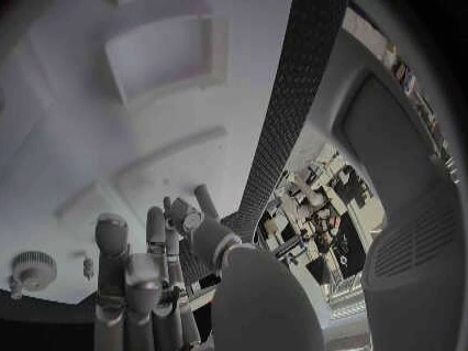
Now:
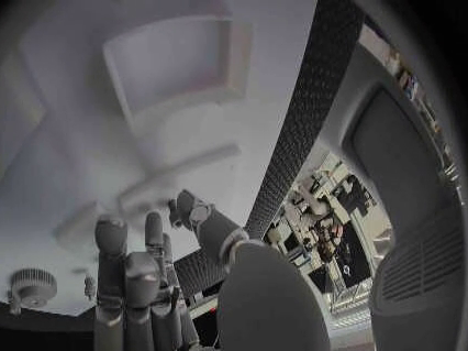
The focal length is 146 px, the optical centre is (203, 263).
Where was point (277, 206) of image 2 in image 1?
[269, 191]
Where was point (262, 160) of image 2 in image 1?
[249, 141]
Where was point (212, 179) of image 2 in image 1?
[202, 159]
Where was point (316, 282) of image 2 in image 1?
[314, 273]
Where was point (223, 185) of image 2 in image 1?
[213, 165]
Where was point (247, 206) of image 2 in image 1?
[239, 188]
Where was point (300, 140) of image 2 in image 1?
[287, 124]
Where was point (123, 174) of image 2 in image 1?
[120, 154]
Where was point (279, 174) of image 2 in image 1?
[269, 157]
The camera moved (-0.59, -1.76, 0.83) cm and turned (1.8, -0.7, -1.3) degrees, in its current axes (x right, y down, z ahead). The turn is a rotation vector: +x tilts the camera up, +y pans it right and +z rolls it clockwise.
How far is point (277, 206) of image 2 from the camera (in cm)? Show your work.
Match in image 1: (269, 191)
Lens distortion: too large to triangulate
Depth: about 27.6 cm
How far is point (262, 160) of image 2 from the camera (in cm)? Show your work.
Match in image 1: (249, 141)
Lens distortion: too large to triangulate
Depth: about 14.3 cm
